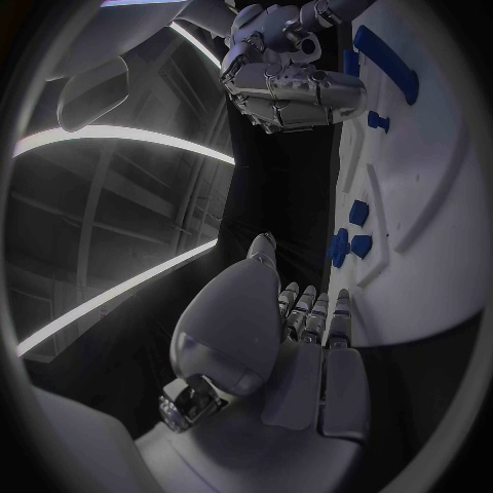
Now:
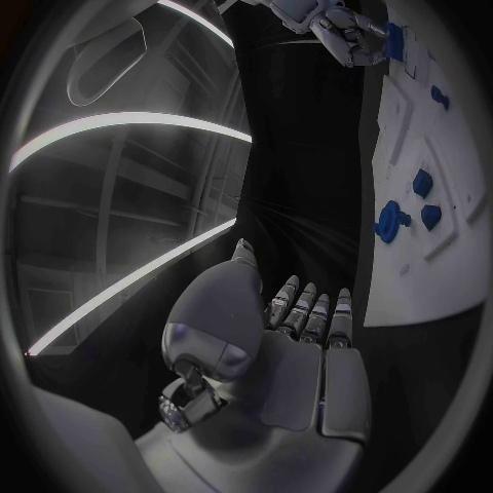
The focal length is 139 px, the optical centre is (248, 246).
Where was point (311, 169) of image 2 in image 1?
[290, 193]
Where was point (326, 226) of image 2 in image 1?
[303, 248]
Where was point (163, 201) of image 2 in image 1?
[147, 218]
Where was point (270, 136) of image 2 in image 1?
[252, 160]
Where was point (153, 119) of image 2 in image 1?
[141, 136]
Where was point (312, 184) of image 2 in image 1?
[291, 207]
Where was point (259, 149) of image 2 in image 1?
[241, 172]
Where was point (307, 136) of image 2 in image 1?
[287, 161]
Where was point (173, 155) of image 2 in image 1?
[159, 172]
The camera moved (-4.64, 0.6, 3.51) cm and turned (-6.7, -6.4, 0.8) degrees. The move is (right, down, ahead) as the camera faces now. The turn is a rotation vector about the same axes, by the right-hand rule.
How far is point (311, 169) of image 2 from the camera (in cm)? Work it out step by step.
Match in image 1: (290, 193)
Lens distortion: too large to triangulate
Depth ≈ 111.7 cm
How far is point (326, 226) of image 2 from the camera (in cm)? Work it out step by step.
Match in image 1: (303, 248)
Lens distortion: too large to triangulate
Depth ≈ 106.8 cm
